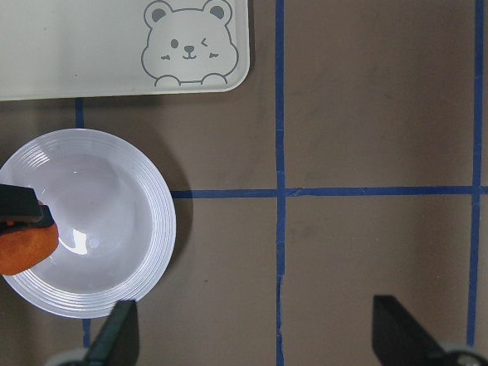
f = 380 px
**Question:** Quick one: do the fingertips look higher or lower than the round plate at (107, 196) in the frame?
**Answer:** Lower

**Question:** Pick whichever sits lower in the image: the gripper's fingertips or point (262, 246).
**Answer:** The gripper's fingertips

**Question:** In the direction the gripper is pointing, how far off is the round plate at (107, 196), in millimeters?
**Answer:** 305 mm

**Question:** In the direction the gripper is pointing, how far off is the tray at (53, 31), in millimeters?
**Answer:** 314 mm

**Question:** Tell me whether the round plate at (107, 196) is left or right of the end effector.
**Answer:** Left

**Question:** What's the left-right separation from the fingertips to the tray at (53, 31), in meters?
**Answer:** Left: 0.216 m

